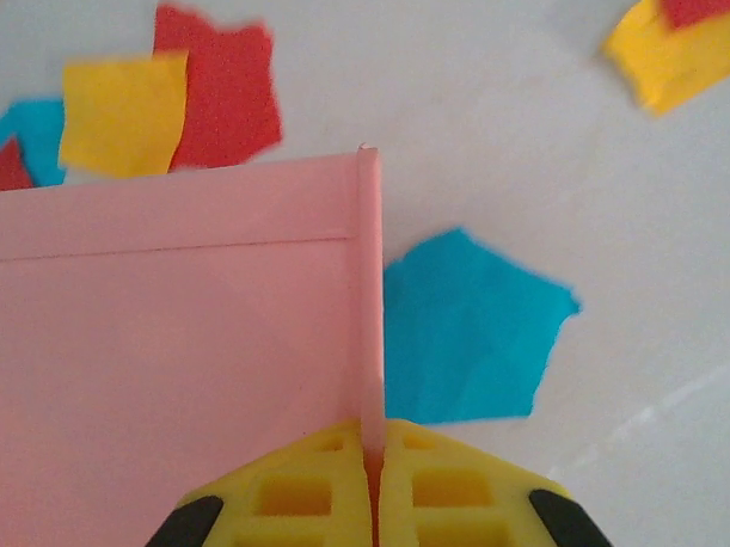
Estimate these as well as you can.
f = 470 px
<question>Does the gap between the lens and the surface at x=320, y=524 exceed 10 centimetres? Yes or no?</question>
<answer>no</answer>
